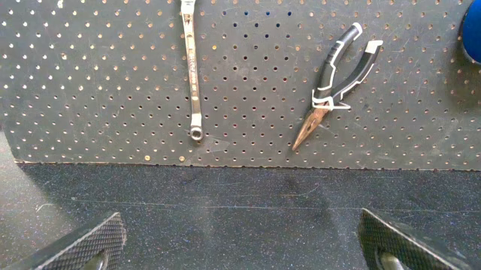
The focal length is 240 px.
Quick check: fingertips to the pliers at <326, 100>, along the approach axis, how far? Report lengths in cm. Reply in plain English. Still 22.8 cm.
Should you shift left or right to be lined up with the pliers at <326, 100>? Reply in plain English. Right, as far as I can tell.
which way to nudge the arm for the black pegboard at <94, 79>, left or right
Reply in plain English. Hmm, left.
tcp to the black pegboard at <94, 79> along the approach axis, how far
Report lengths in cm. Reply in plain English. Looks like 24.5 cm.
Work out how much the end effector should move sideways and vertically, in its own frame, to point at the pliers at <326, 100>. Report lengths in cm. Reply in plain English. Move the gripper 10.0 cm to the right and 2.3 cm down.
